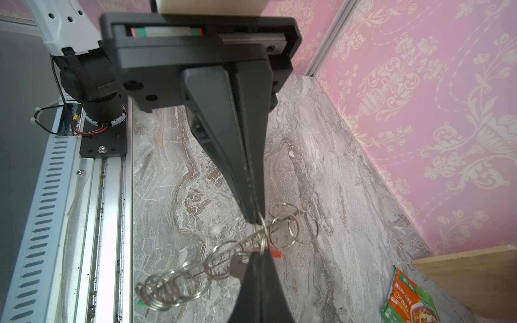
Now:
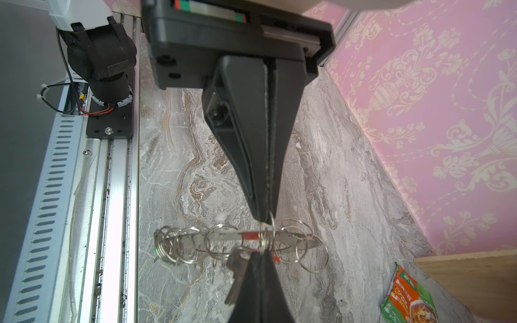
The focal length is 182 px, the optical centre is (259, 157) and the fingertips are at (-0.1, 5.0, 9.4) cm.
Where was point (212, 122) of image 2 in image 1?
[197, 134]
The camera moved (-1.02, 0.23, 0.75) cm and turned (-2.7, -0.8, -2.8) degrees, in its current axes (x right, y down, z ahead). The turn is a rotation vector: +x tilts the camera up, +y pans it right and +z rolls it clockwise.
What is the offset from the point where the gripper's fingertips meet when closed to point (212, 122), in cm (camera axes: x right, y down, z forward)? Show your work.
Same point in image 1: (197, 134)
Lens distortion: small, but non-square pixels can throw off triangulation
Estimated depth ≈ 12.4 cm
Right of the camera ≈ -3.2 cm
Down from the camera ≈ -2.2 cm
Offset = (right, down, depth) - fingertips = (-3.2, -2.2, 12.4) - (-0.1, 5.0, 9.4) = (-3.1, -7.2, 3.0) cm
Between the fingers? no
